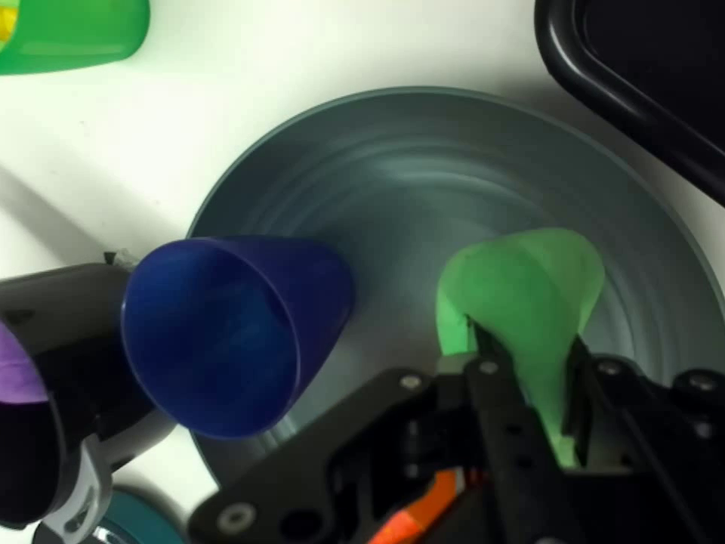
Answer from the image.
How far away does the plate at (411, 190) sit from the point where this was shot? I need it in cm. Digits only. 25.2
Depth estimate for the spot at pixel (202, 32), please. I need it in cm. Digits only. 28.2
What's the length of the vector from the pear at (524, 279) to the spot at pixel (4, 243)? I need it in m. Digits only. 0.343
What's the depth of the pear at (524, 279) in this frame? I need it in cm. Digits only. 15.5
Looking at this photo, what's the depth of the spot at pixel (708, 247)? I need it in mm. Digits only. 215
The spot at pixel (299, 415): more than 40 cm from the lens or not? No.
